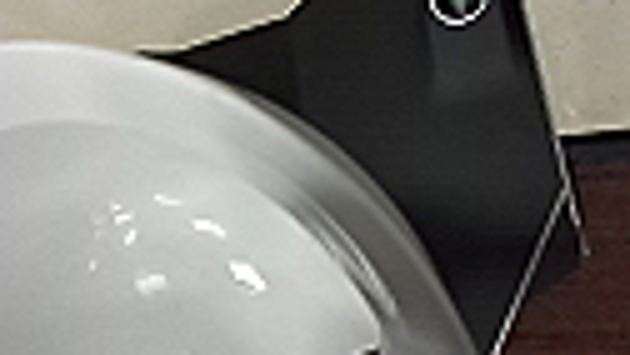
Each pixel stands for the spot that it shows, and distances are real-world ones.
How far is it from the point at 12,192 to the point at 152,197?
0.159 feet

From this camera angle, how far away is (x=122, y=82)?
129 millimetres

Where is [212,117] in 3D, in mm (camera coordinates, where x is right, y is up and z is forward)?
(-28, 17, 126)

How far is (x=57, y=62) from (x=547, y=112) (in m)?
0.356

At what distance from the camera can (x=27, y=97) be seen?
0.466 feet

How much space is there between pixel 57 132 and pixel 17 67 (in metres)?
0.025

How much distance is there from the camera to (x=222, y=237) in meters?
0.172

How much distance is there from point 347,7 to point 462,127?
16.8 cm

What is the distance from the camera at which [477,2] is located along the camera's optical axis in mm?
397

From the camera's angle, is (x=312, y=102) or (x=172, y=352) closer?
(x=172, y=352)

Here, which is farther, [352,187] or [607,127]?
[607,127]

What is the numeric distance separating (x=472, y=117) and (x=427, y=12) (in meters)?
0.109

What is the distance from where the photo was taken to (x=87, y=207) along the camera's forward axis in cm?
17.1

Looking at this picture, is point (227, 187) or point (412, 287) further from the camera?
point (227, 187)

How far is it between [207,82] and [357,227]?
59 mm

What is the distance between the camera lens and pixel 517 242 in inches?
13.90

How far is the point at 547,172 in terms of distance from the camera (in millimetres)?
358

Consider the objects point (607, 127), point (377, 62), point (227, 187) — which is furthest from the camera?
point (607, 127)

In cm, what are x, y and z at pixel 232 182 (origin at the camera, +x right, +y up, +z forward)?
(-2.9, -0.2, 16.2)

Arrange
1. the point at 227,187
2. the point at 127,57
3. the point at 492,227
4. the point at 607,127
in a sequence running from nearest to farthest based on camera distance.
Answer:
the point at 127,57 → the point at 227,187 → the point at 492,227 → the point at 607,127

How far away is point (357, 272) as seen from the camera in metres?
0.139

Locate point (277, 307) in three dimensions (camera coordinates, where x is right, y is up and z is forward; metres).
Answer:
(-0.014, -0.049, 0.171)

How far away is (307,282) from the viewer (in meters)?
0.166
